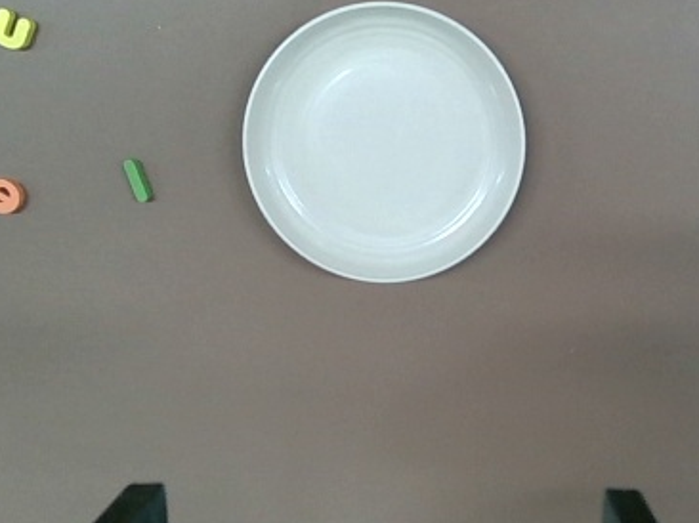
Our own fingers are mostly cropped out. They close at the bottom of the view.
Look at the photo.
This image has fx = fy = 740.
delta to the beige plate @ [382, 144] (gripper frame) (inches; positive means right and down and forward) = [-1.1, -3.2, 15.4]
